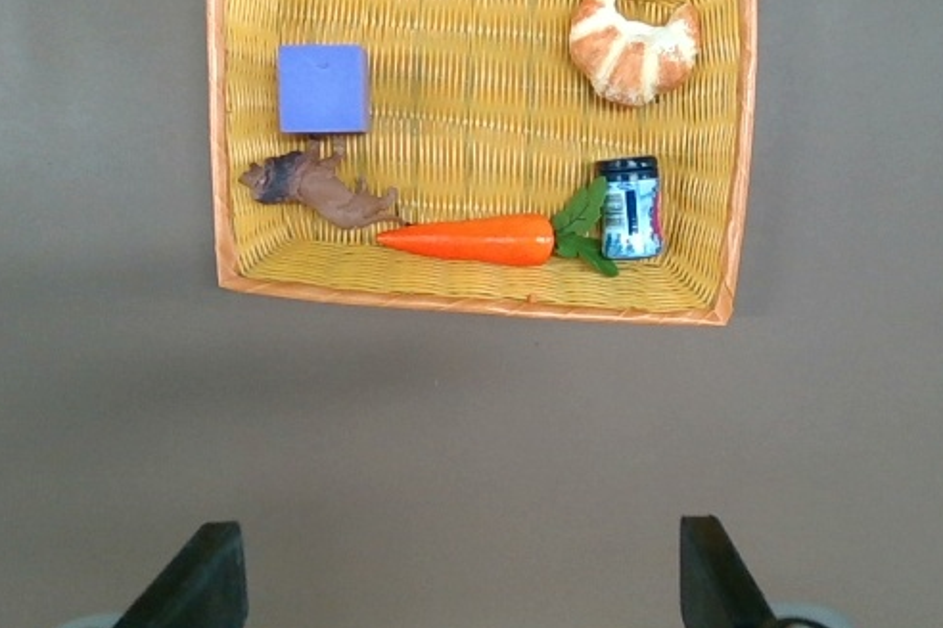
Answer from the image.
- What's the distance between the gripper's fingertips and the small can, in centimetres? No need to be exact. Just the number.
= 43
